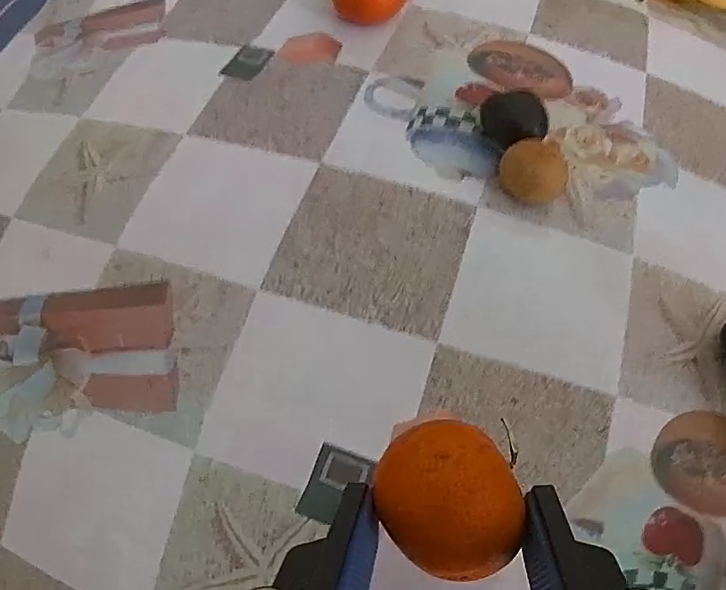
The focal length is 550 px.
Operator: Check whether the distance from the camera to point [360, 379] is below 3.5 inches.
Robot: No
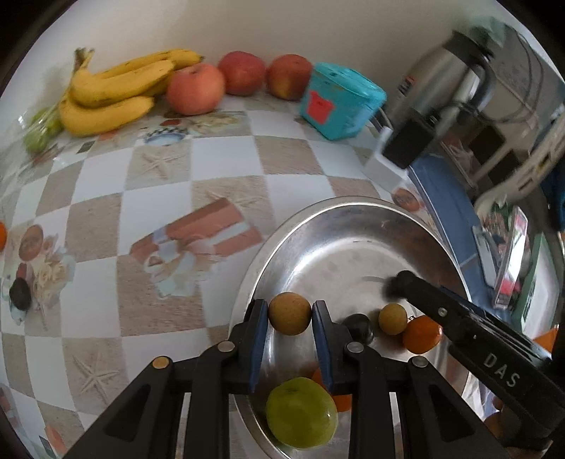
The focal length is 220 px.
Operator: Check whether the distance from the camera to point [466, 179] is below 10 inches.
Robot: No
